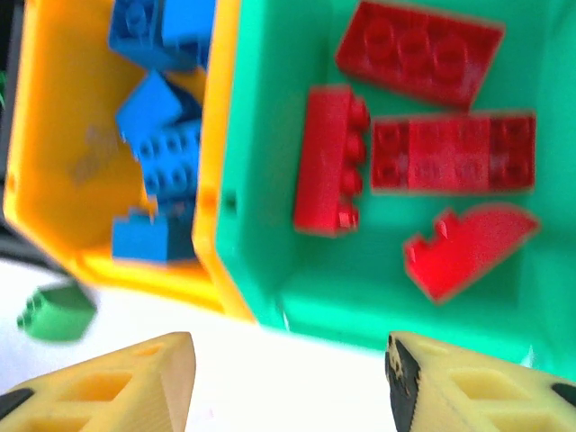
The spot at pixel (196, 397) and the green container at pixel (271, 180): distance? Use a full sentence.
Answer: A straight line from the spot at pixel (196, 397) to the green container at pixel (271, 180) would be 16 centimetres long.
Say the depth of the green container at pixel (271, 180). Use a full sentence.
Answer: The estimated depth of the green container at pixel (271, 180) from the camera is 14 centimetres.
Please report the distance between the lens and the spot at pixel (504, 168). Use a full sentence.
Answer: The spot at pixel (504, 168) appears at a camera distance of 14 centimetres.
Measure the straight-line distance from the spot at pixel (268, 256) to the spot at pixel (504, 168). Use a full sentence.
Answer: In the real scene, the spot at pixel (268, 256) and the spot at pixel (504, 168) are separated by 10 centimetres, point to point.
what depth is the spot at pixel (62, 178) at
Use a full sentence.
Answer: The camera's distance to the spot at pixel (62, 178) comes out to 19 centimetres.
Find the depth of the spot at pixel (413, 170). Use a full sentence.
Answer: The photo places the spot at pixel (413, 170) at a depth of 15 centimetres.
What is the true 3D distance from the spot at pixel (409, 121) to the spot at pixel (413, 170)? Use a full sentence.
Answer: The direct distance between the spot at pixel (409, 121) and the spot at pixel (413, 170) works out to 2 centimetres.
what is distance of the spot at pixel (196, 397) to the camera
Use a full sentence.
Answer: The camera's distance to the spot at pixel (196, 397) comes out to 22 centimetres.
